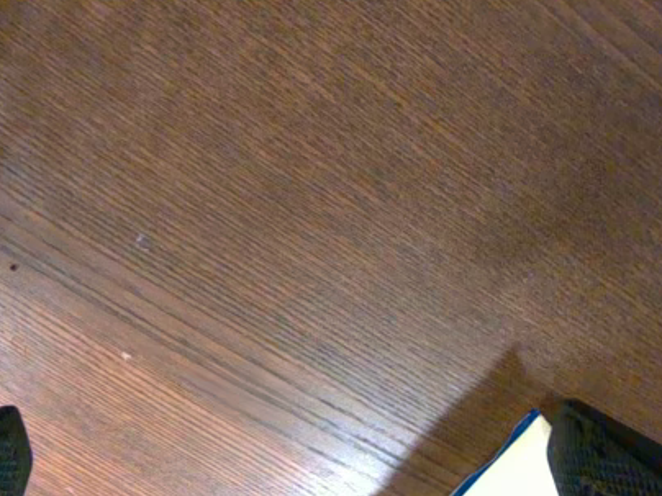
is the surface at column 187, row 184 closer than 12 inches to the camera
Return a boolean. true
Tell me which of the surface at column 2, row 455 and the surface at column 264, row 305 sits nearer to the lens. the surface at column 2, row 455
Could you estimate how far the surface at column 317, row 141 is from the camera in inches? around 6.8 inches
